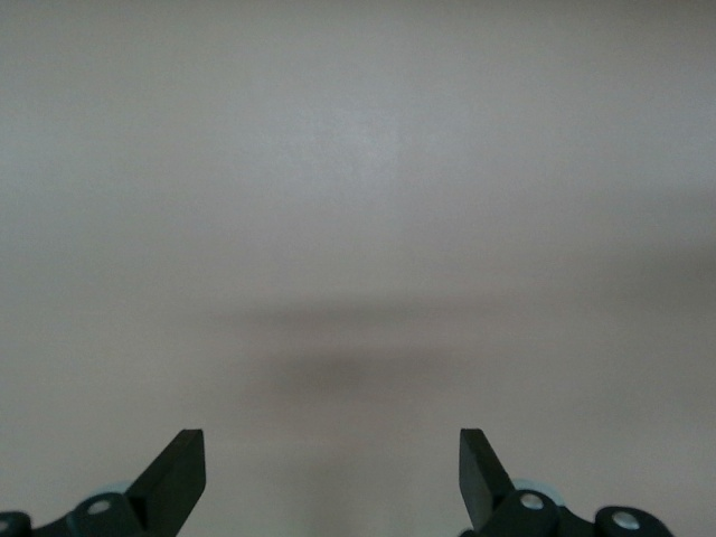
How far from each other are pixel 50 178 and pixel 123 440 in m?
0.384

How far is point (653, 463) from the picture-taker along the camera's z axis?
635mm

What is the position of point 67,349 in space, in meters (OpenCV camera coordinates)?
(-0.420, 0.109, 0.614)

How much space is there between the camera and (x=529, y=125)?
1.850ft

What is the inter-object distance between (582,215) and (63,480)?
33.20 inches

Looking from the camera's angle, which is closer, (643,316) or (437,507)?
(643,316)

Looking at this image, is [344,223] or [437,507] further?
[437,507]

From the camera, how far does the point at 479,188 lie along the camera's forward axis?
0.577m

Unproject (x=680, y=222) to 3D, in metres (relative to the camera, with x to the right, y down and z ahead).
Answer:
(0.433, -0.070, 0.582)

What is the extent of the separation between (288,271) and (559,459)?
48.3 centimetres

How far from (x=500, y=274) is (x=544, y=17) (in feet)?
1.088

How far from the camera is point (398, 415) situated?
0.627 meters

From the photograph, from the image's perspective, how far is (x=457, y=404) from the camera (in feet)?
2.045

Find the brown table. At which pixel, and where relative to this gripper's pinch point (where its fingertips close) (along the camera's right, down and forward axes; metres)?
(358, 168), offset (0.007, -0.201, 0.410)

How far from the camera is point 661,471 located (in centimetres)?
63.7

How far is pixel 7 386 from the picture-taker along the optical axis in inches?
24.52

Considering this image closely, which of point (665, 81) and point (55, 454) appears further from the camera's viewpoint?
point (55, 454)

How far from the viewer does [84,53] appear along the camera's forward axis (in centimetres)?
55.3
